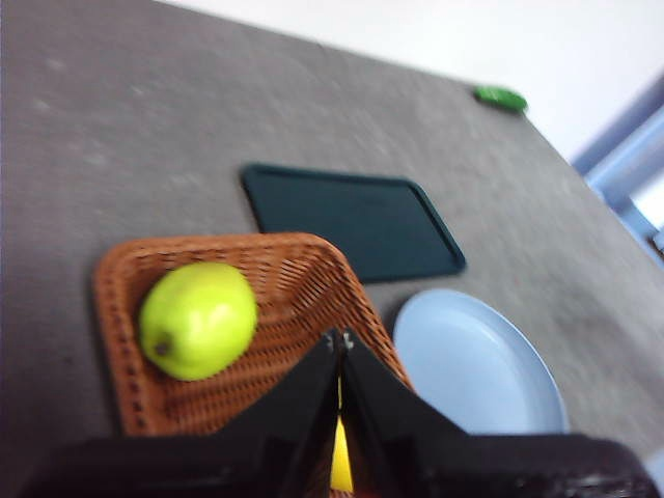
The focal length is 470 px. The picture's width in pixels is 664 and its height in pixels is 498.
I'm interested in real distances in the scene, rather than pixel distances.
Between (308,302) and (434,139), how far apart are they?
0.492 m

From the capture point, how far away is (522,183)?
86.0cm

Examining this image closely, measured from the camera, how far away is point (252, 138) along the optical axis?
1.850 feet

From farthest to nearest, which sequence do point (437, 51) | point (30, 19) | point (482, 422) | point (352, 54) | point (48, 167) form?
point (437, 51), point (352, 54), point (30, 19), point (482, 422), point (48, 167)

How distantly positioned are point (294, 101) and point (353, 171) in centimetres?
14.2

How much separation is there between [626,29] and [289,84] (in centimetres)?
88.5

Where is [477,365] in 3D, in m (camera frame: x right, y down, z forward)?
(0.145, 0.122, 0.497)

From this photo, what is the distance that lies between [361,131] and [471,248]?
9.28 inches

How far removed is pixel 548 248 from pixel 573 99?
27.40 inches

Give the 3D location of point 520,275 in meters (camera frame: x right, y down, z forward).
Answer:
(0.249, 0.036, 0.652)

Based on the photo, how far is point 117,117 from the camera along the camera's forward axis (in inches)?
18.88

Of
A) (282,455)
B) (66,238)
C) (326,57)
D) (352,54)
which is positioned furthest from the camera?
(352,54)

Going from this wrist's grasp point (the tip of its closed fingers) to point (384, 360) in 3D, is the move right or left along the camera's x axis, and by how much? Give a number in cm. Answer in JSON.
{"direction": "right", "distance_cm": 3.4}

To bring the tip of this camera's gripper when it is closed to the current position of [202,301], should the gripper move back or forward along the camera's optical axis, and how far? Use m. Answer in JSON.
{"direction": "forward", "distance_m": 0.158}

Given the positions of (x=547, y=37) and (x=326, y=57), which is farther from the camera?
(x=547, y=37)

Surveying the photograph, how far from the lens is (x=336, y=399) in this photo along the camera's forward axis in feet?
0.376

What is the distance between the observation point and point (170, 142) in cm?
49.3

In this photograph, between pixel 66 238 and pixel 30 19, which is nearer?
pixel 66 238

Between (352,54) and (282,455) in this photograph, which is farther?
(352,54)

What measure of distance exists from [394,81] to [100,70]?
530 millimetres

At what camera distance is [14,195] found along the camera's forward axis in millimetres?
371

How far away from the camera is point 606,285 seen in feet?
2.485

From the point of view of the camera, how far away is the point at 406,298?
51.3 centimetres

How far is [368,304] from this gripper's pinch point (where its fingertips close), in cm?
25.6

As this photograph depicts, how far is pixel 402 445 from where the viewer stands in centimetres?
6.2

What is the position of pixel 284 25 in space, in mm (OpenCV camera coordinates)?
(-90, -368, 774)

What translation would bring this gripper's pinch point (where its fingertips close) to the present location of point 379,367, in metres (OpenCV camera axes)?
(0.009, 0.000, -0.027)
